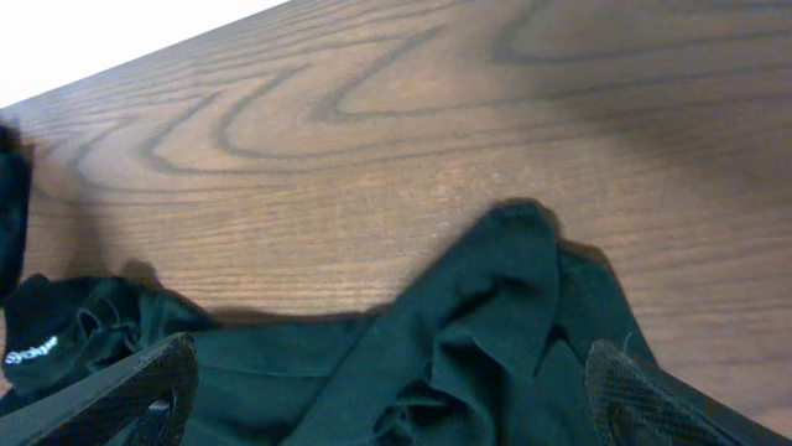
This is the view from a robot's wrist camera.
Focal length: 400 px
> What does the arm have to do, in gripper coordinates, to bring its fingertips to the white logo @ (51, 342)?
Left: 29.1 cm, down: 16.3 cm and forward: 19.0 cm.
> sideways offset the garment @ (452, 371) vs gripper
Right: 3.3 cm.
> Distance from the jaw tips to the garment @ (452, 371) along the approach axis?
About 9.9 cm.
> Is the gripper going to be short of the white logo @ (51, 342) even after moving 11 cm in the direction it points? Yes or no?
Yes.
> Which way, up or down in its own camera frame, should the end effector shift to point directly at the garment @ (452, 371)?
Down.
